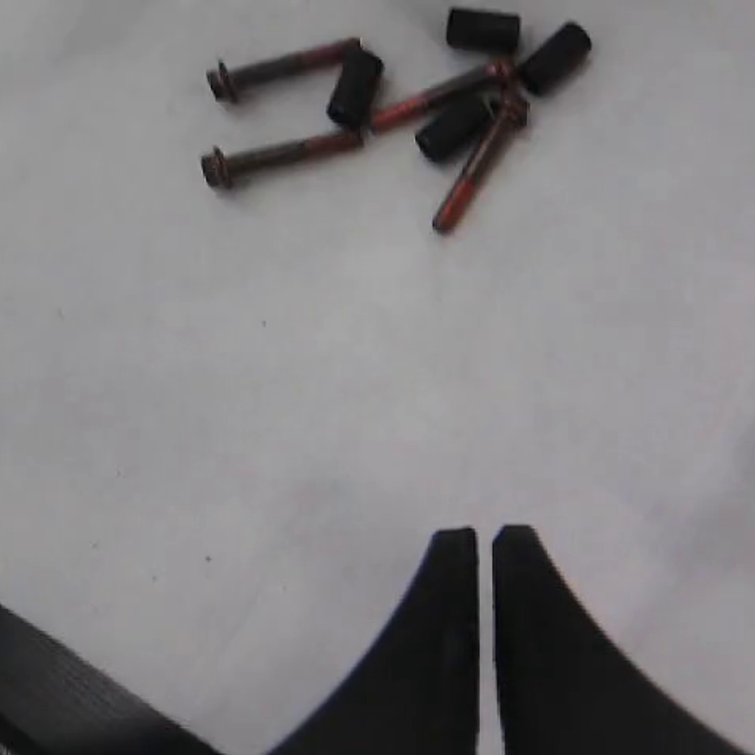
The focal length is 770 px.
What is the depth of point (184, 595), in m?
0.335
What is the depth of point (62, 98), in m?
0.387
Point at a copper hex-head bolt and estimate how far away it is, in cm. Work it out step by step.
Pixel: (515, 109)
Opposite edges: (444, 233), (521, 96)
Span in the image = √((521 - 444)² + (233 - 96)²) = 157 px
True span ≈ 7.5 cm
Distance from the camera = focal length × true span / span in the image = 770 × 7.5 / 157 = 36.8 cm
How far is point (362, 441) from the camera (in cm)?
34.5
